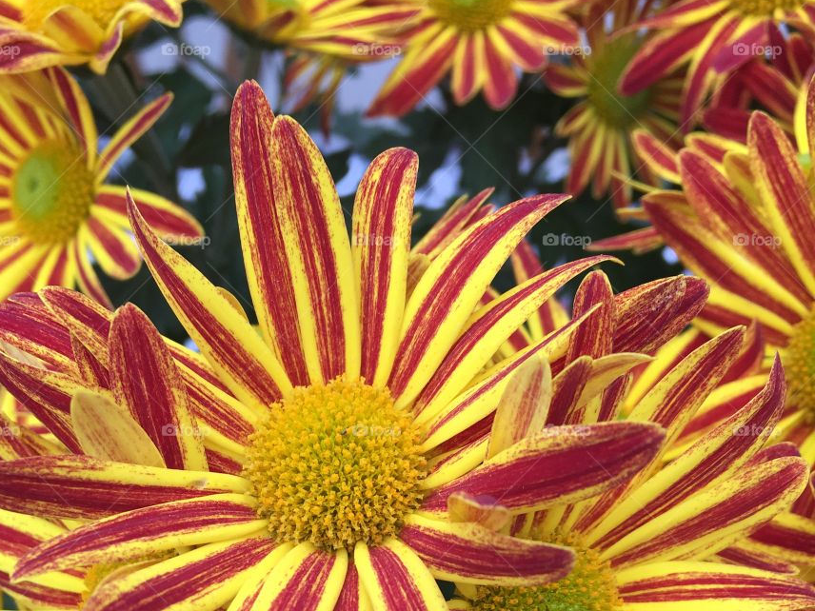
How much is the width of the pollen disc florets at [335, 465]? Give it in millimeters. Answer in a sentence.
The pollen disc florets at [335, 465] has a width of 18 mm.
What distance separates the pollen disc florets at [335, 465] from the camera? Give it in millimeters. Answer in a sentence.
The pollen disc florets at [335, 465] appears at a camera distance of 182 mm.
